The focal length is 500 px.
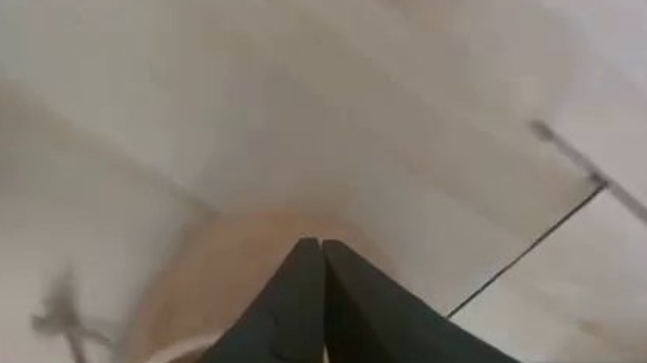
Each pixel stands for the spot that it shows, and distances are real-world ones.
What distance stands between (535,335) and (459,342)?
0.740 ft

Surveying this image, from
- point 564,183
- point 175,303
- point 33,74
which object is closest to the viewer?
point 33,74

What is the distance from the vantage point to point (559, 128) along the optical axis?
215 millimetres

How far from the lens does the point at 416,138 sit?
6.59 inches

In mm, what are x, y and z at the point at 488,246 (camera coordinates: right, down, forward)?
(67, 27, 212)

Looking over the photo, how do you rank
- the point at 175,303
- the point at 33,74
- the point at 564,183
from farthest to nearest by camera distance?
the point at 564,183 > the point at 175,303 > the point at 33,74

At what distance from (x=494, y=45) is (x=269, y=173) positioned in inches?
3.99

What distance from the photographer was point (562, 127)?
0.215 meters

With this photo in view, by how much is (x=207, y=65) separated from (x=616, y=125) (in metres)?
0.168

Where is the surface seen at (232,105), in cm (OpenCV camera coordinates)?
(-2.9, -2.4, 15.8)

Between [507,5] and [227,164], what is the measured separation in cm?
11.9

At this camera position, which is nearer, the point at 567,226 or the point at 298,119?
the point at 298,119

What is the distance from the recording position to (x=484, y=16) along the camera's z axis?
194 millimetres

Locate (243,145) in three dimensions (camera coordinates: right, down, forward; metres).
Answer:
(-0.027, -0.012, 0.164)

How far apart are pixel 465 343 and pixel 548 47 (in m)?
0.168

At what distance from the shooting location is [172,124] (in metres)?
0.160

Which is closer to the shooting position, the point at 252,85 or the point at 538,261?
the point at 252,85

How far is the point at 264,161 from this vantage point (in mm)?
167

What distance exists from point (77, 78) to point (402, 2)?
11.7 cm

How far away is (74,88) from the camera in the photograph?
0.502ft

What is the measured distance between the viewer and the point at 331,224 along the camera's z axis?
17.7 cm

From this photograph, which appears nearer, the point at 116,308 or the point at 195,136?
the point at 195,136

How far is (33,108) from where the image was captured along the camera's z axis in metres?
0.155
